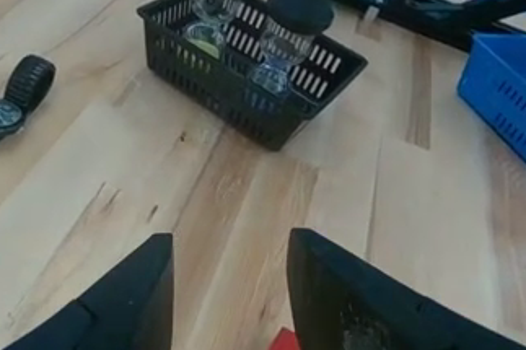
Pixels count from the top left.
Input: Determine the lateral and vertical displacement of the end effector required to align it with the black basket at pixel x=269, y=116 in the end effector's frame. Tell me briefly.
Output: You'd move 4.7 centimeters right and 4.4 centimeters down.
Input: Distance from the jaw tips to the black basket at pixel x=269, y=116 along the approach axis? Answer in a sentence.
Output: Depth-wise, along the approach, the black basket at pixel x=269, y=116 lies in front of the fingers by 26.8 centimeters.
